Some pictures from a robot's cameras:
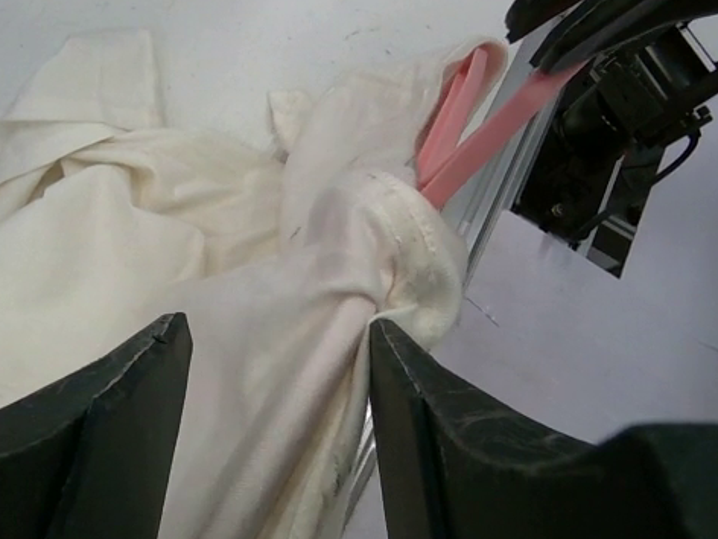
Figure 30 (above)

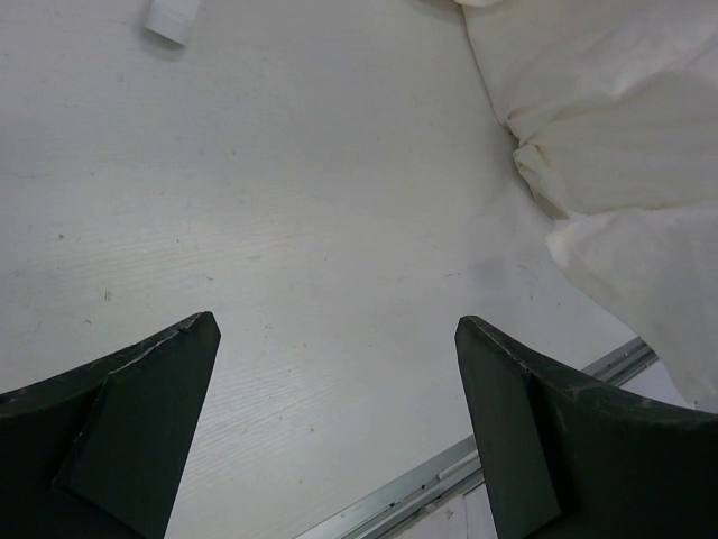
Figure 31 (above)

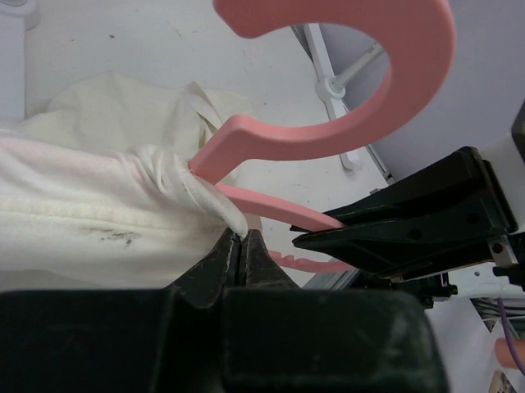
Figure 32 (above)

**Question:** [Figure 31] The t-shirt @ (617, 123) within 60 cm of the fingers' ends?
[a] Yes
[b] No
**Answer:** [a] Yes

